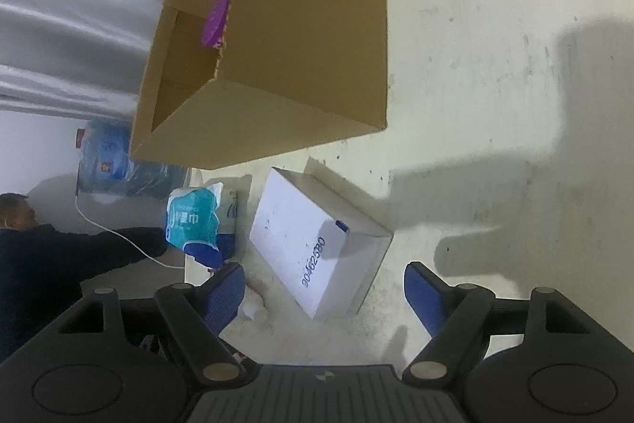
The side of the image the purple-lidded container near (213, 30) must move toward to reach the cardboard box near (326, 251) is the right.
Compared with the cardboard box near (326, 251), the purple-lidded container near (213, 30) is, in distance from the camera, farther.
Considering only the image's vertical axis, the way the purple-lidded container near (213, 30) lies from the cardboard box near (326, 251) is up.
